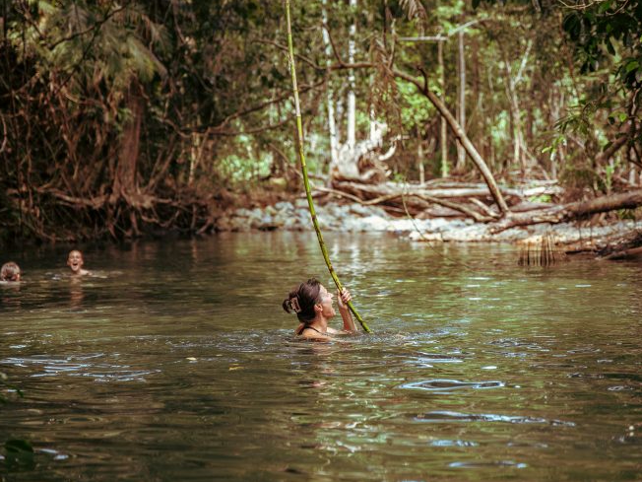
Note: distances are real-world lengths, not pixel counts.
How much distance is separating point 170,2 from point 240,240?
698 centimetres

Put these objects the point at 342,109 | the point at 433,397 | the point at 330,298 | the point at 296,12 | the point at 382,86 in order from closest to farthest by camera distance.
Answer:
the point at 433,397 < the point at 330,298 < the point at 382,86 < the point at 296,12 < the point at 342,109

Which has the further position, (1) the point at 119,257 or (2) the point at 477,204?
(2) the point at 477,204

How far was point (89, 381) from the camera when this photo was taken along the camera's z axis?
8.13m

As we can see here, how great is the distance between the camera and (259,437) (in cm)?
615

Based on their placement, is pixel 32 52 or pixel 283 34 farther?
pixel 283 34

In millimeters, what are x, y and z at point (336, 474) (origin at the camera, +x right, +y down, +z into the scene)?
(75, 1149, 5296)

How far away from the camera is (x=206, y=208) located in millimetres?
34014

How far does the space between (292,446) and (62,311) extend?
7892mm

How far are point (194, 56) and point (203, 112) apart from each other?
2.39 m

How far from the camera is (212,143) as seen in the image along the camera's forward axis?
1327 inches

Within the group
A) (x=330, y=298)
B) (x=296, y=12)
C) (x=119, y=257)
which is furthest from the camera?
(x=296, y=12)

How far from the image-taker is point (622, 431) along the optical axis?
613 cm

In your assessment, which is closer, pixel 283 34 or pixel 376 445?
pixel 376 445

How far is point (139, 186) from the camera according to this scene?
3019 cm

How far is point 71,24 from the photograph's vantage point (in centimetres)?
2207

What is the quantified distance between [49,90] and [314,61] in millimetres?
7530

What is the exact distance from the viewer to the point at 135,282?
17308 mm

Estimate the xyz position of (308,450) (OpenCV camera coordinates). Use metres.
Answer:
(-0.07, 1.13, 5.80)

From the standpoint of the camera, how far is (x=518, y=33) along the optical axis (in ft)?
126

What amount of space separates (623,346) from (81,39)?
15644 millimetres

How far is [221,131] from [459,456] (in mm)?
26175

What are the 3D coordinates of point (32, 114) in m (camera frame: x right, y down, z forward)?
(-6.93, -3.03, 25.92)
